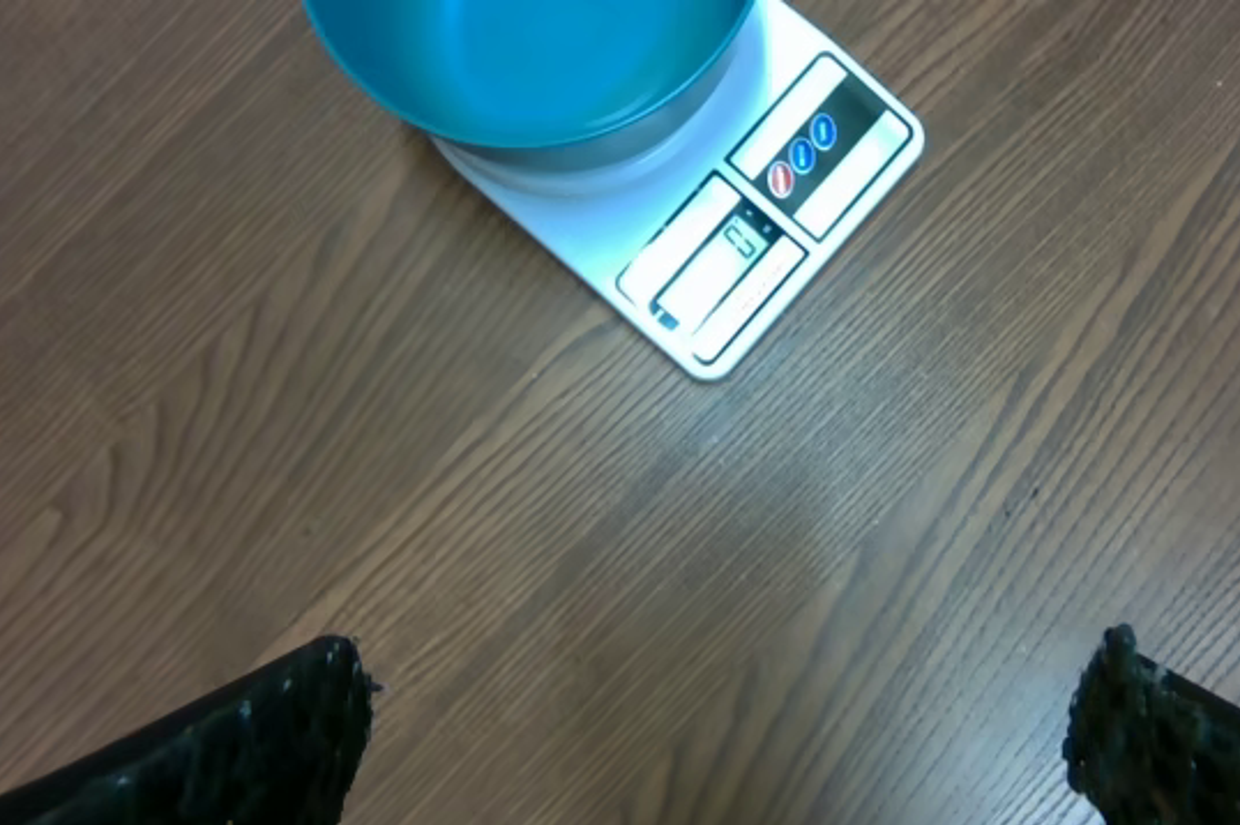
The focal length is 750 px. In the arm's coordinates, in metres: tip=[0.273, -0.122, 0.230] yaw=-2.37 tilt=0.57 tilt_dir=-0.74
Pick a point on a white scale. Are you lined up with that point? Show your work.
White scale: pixel (697, 229)
Going straight down, the gripper lands at: (751, 556)
Offset right in the image ≈ -0.024 m
Offset up in the image ≈ 0.140 m
Image right, in the arm's axes = (cos(yaw), sin(yaw)) = (cos(-2.37), sin(-2.37)) = (-0.717, -0.697)
Image up, in the arm's axes = (-sin(yaw), cos(yaw)) = (0.697, -0.717)
Move = offset right · image right + offset up · image up = -0.024 · (-0.717, -0.697) + 0.140 · (0.697, -0.717) = (0.115, -0.084) m
Goal = tip + move = (0.273, -0.122) + (0.115, -0.084) = (0.388, -0.206) m
Length of the move = √(0.115² + (-0.084)²) = 0.142 m
Lined up (within 0.02 m)? 0.142 ≥ 0.02, so no
